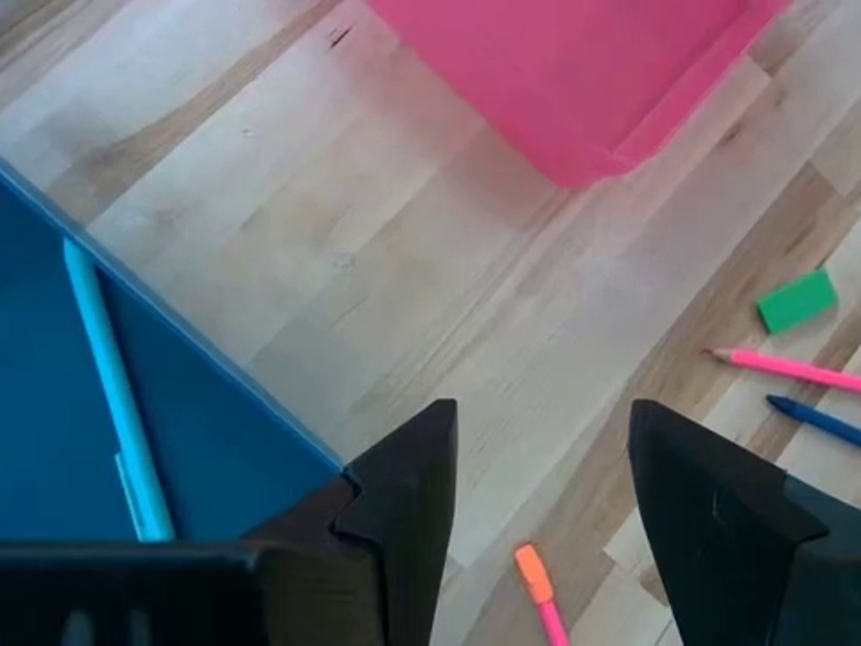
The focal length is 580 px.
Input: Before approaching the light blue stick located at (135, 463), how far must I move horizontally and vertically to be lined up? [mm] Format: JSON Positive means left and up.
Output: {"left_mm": 158, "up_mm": -75}
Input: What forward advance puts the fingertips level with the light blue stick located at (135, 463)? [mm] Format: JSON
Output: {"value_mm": 102}
